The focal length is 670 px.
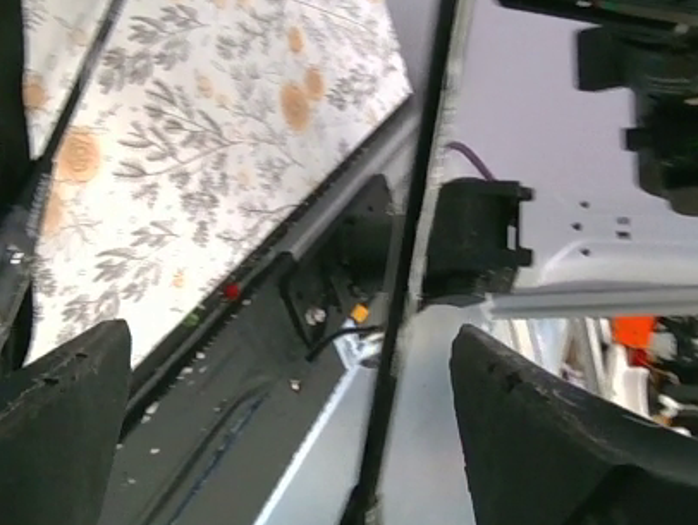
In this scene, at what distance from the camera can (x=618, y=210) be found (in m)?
0.470

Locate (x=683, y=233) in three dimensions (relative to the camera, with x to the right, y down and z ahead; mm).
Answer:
(220, -20, 458)

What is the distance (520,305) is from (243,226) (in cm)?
53.0

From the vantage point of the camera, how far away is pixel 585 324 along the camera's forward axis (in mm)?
1341

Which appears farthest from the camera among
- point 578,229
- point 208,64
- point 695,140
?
point 578,229

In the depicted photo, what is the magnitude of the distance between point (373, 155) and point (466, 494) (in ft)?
1.310

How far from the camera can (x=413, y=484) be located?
2.135 feet

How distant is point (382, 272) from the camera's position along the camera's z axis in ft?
1.805

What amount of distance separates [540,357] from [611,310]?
0.302 metres

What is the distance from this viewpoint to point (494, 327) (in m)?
0.910

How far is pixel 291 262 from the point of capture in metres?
0.496

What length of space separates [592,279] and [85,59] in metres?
0.357

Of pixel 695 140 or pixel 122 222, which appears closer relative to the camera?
pixel 695 140

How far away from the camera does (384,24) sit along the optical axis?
68.1cm

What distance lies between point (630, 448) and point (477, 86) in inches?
29.17

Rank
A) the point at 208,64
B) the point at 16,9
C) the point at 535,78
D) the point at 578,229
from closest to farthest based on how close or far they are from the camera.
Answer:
the point at 16,9 → the point at 208,64 → the point at 578,229 → the point at 535,78

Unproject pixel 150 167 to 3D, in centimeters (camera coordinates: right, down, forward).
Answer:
(-11.6, -5.5, 38.2)

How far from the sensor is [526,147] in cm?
79.6

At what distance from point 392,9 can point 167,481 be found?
1.751ft

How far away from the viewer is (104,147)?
0.353 m

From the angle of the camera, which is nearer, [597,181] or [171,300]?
[171,300]

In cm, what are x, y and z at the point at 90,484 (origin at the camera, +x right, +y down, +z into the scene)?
(-4.7, 4.0, 11.8)

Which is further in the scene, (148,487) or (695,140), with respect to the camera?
(148,487)
